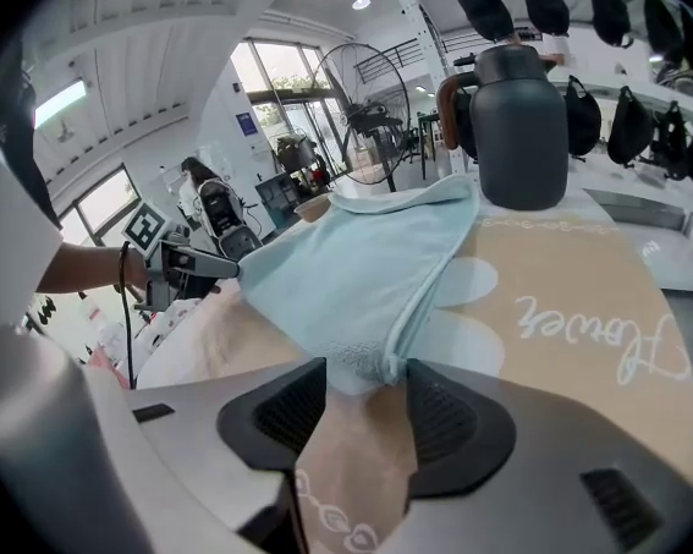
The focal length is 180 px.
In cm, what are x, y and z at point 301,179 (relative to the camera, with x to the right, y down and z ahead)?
(-96.1, -200.3, 349.7)

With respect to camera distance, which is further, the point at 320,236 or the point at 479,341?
the point at 320,236

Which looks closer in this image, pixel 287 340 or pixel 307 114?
pixel 287 340

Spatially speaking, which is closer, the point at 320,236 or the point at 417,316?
the point at 417,316

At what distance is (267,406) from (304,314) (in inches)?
4.51

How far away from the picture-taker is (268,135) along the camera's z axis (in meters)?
3.132

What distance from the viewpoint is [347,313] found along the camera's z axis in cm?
15.5

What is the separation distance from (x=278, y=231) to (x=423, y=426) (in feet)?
10.540

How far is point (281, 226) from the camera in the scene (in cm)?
305.5

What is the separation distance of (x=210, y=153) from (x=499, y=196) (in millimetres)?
3691

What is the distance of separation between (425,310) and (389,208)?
18.1cm

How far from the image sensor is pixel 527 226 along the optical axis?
0.517ft

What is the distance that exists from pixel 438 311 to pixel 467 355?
4.4 cm

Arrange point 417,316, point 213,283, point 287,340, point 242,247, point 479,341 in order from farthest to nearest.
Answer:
1. point 242,247
2. point 213,283
3. point 287,340
4. point 417,316
5. point 479,341

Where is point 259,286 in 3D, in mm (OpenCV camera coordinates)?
(-130, 15, 266)

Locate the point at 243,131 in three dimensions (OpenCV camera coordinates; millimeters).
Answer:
(-1962, -2643, 2651)

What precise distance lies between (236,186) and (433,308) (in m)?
3.448

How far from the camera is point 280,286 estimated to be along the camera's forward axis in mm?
237

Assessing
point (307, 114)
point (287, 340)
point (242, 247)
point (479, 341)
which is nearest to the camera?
point (479, 341)

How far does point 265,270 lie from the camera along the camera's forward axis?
27.6 centimetres

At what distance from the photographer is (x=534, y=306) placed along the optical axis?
0.099 meters

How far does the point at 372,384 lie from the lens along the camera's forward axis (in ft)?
0.385

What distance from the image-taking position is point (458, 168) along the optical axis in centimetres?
58.3
